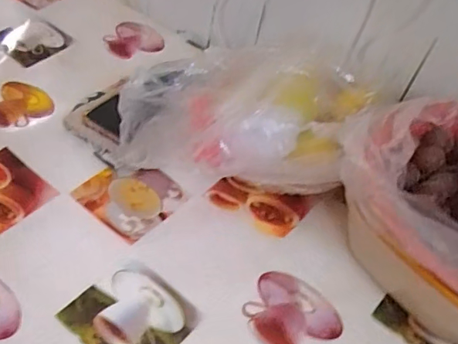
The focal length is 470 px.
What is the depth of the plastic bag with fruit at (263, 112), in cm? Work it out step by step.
Edges: (118, 102), (379, 100)
Actual size: about 28.0 cm
Apparent size = sqrt((379 - 118)^2 + (102 - 100)^2) = 261 px
Distance from the camera = focal length * actual size / apparent size = 470 * 28.0 / 261 = 50.4 cm
